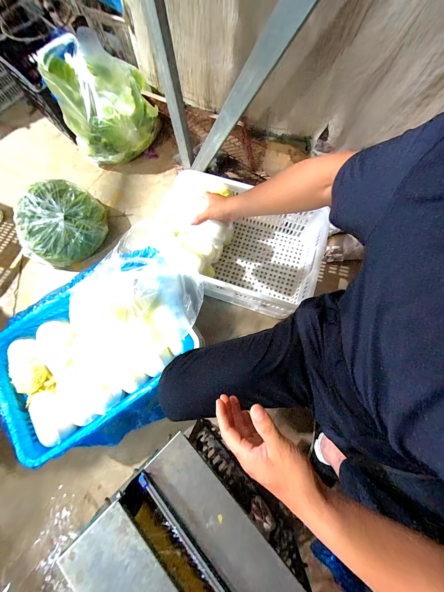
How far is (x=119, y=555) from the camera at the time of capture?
1.158ft

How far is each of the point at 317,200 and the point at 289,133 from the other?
1.973 feet

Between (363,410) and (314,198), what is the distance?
39.6 cm

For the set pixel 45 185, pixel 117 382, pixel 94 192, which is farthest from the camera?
pixel 94 192

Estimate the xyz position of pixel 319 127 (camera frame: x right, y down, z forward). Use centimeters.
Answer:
(33.9, -58.7, 72.5)

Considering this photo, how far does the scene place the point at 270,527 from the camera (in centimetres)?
40.8

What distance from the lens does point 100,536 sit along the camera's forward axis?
0.356 meters

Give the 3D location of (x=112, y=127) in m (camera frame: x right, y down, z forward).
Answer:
(-0.470, -0.725, 0.894)

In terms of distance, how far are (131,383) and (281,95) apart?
111.8 cm

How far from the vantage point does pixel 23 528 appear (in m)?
0.700

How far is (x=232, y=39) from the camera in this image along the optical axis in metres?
0.669

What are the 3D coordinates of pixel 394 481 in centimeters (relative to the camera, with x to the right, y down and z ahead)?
(32.5, 34.9, 39.1)

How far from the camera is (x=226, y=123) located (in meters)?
0.658

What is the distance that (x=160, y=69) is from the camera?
26.82 inches

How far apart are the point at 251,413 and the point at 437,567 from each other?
24.4cm

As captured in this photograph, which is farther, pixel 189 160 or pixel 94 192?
pixel 94 192

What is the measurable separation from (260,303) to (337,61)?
0.720 meters

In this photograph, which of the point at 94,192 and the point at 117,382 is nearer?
the point at 117,382

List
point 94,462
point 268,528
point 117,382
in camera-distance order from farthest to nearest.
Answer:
point 94,462 > point 117,382 > point 268,528

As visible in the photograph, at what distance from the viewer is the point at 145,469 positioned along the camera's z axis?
414 mm

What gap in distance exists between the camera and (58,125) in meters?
1.142

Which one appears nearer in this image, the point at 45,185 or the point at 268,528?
the point at 268,528

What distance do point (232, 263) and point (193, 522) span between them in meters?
0.800
